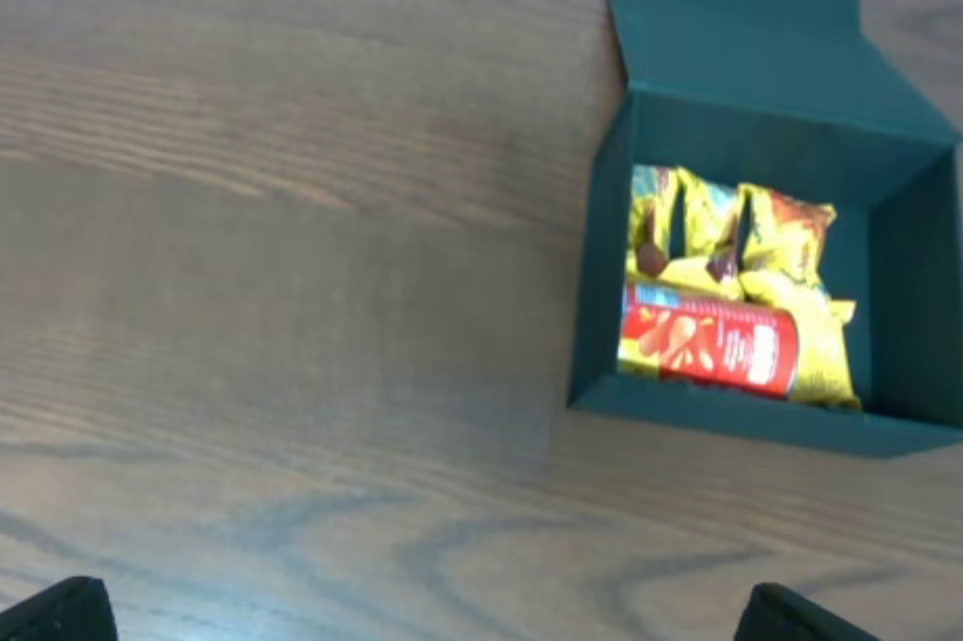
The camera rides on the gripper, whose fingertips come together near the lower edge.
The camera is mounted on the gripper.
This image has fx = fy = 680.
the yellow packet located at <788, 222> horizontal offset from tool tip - 233 mm right.
